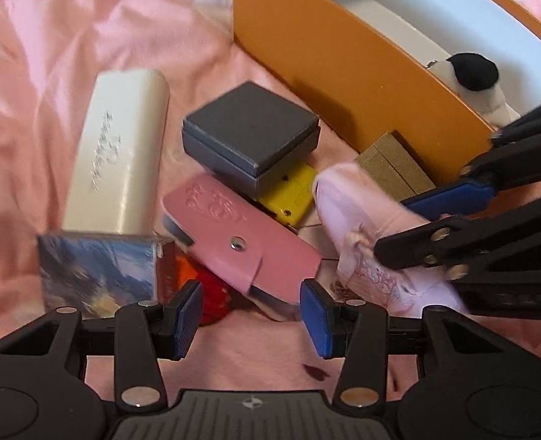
Q1. Depth to the spot at (376, 149), please. In inches, please. No need to be exact. Number only.
A1. 10

Q2. Between the spot at (292, 14) and the spot at (423, 274), which is nearer the lens?
A2. spot at (423, 274)

Q3. Checking: how far is the spot at (374, 257) from my camera right now (inches)? No need to be exact. Number only.
A3. 7

Q4. What is the distance between the camera and the spot at (453, 269) (inches)? No need to be exact. Number only.
A4. 4

Q5. The spot at (299, 135) from the spot at (453, 269), distance (inches)? No need to be exact. Number only.
A5. 6

Q6. Give the depth of the spot at (511, 6) relative to the camera. In inches, please. No need to be exact. Number only.
A6. 11

Q7. I'd like to know the distance between the spot at (374, 257) and the spot at (511, 6). In inches, please. No need to be exact. Number only.
A7. 13

Q8. Say whether the spot at (299, 135) is located less than 4.1 inches from the camera that shot this. True or false?
A8. False.

